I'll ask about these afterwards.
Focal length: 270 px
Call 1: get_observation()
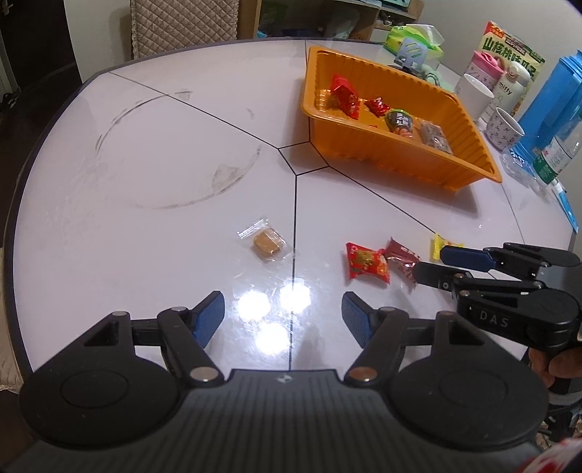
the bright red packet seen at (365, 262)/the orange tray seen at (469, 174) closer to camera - the bright red packet
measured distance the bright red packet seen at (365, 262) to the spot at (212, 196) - 16 cm
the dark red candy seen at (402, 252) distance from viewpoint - 25 cm
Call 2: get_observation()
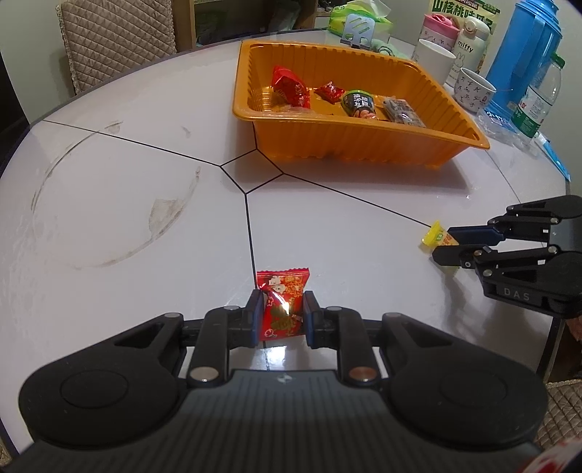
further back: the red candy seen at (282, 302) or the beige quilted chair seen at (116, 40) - the beige quilted chair
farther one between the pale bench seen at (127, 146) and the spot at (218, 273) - the pale bench seen at (127, 146)
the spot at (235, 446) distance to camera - 4 cm
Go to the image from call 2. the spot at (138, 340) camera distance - 8 cm
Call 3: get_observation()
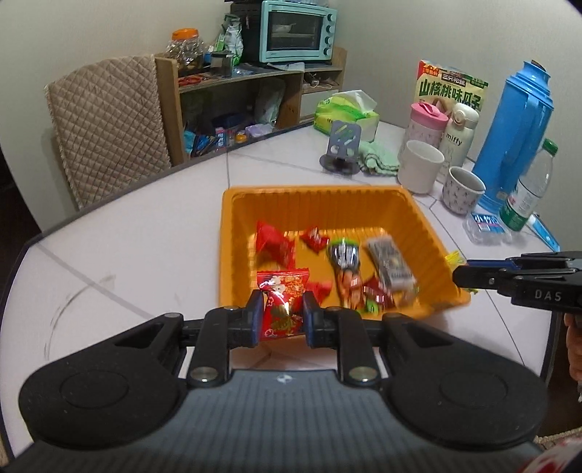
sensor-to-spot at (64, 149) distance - 70 cm
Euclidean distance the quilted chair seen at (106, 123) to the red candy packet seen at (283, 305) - 101 cm
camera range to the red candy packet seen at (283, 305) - 15 cm
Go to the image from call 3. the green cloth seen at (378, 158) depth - 53 cm
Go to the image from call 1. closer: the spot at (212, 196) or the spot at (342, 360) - the spot at (342, 360)
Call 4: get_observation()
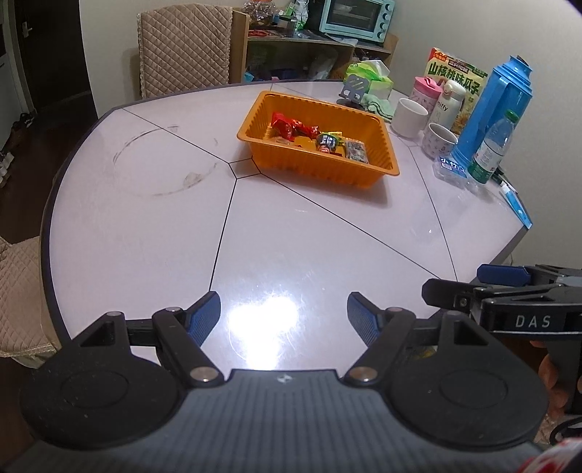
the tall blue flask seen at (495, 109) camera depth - 44 cm
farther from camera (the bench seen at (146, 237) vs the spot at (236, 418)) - the bench seen at (146, 237)
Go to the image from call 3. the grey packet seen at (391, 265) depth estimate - 34 cm
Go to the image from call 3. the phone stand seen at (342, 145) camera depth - 50 cm
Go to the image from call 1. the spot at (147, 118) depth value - 31 cm
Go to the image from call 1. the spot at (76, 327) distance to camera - 18 cm
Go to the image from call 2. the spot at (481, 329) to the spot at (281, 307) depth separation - 4 cm
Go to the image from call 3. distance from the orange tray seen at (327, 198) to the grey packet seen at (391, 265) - 13 cm
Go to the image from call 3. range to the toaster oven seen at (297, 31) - 103 cm
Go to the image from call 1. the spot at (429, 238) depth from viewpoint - 28 cm
